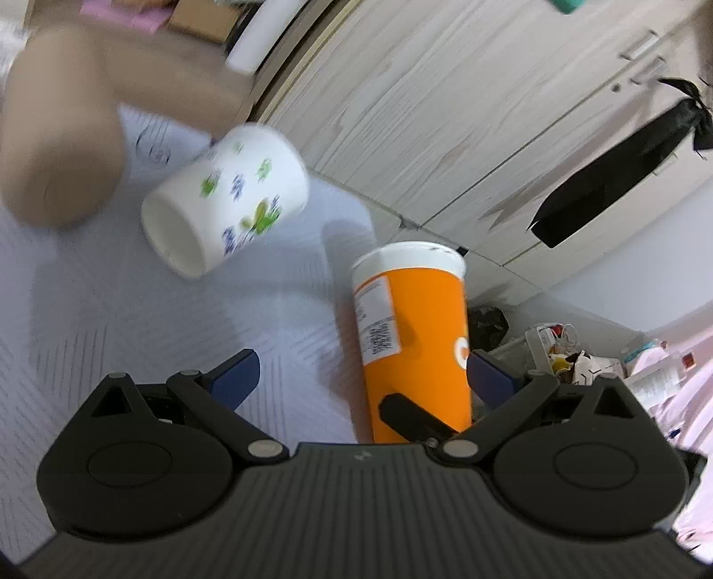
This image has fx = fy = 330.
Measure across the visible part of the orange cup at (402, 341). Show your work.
Physical size ≈ 6.7 cm
Edge pixels: (359, 346), (468, 335)
Size in pixels = sqrt((468 - 359)^2 + (346 - 335)^2) = 110 px
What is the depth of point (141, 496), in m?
0.039
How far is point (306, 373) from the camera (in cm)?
18.9
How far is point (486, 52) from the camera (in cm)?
35.4
